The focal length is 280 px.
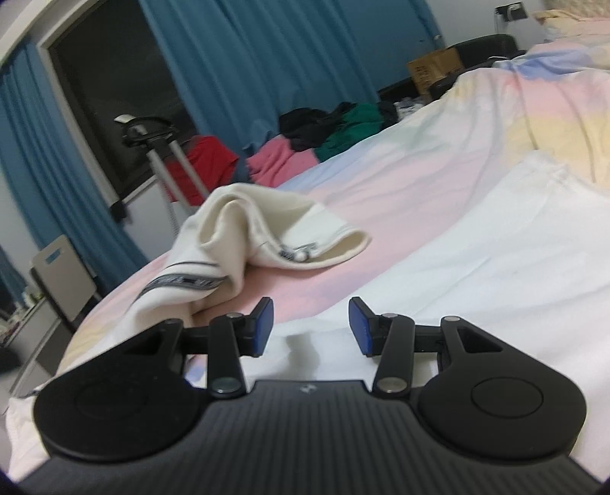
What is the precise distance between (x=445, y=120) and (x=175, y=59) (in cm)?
141.4

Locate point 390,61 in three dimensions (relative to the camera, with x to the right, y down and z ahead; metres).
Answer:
(0.431, -1.001, 1.301)

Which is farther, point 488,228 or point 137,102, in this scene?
point 137,102

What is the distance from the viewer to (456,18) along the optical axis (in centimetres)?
106.2

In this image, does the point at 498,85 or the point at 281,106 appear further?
the point at 281,106

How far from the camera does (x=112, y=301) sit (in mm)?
471

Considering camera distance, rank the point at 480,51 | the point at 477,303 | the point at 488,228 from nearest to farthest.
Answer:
the point at 477,303
the point at 488,228
the point at 480,51

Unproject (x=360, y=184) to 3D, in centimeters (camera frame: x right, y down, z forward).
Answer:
(6.5, -7.7, 37.2)

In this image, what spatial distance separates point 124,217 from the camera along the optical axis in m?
1.546

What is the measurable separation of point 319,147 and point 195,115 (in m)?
0.707

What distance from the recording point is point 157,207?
1.554 meters

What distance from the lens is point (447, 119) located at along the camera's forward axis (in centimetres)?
40.9

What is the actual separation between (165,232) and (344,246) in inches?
65.35

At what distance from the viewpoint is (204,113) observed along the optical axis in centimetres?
130.7

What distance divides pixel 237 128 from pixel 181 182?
1.410ft

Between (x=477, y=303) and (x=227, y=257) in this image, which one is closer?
(x=477, y=303)

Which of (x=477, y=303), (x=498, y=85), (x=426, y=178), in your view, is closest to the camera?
(x=477, y=303)

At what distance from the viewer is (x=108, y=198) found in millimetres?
1483

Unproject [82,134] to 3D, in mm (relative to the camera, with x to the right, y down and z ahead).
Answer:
(-1539, -724, 1342)

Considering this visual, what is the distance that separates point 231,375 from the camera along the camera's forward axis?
0.061m

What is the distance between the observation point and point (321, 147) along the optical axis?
1.092 metres

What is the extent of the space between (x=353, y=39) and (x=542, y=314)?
156.2 centimetres

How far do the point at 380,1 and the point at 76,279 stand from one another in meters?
2.212
